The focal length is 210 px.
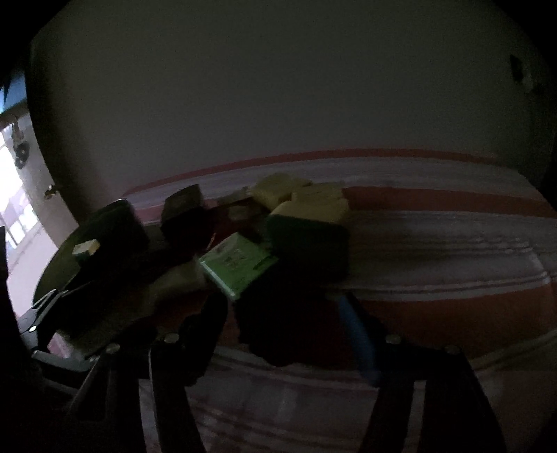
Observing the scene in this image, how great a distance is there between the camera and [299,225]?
14.8 cm

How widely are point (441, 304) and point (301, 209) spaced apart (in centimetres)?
13.6

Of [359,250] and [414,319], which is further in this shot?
[359,250]

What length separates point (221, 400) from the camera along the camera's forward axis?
0.372ft

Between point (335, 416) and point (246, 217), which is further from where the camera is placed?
point (246, 217)

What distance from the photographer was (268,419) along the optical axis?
102mm

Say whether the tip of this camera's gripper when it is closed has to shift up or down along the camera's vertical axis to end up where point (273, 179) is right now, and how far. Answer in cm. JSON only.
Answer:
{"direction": "up", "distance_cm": 11.0}

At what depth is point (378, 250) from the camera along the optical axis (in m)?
0.183

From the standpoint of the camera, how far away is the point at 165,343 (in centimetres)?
6.9

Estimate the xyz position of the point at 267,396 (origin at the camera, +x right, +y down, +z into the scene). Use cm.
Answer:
(-0.7, 10.7, 11.5)

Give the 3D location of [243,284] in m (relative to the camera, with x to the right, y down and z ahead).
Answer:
(-0.024, 0.034, 0.146)

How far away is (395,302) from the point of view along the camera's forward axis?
14.1 cm

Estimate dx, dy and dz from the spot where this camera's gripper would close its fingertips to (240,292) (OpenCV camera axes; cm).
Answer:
(-2.7, 0.2, 1.3)

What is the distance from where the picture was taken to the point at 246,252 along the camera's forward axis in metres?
0.171

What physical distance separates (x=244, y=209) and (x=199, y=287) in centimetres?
9.7

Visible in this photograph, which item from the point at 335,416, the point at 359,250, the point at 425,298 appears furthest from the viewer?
the point at 359,250

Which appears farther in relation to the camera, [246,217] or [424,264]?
[246,217]

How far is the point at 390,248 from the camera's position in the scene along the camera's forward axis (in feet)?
0.594

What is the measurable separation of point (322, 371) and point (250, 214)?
0.166 m

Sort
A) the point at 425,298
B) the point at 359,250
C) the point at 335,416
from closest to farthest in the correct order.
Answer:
the point at 335,416
the point at 425,298
the point at 359,250

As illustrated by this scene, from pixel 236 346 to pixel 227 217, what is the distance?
0.129 metres

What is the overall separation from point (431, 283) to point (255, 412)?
16.5 centimetres

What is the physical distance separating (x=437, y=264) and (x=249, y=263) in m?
0.163

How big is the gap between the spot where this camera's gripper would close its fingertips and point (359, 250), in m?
0.098

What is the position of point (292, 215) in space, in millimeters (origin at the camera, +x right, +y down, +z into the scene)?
(10, -15, 155)

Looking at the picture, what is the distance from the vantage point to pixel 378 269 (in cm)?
16.8

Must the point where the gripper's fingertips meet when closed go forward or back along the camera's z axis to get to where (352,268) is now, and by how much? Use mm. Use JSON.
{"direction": "forward", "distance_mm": 47}
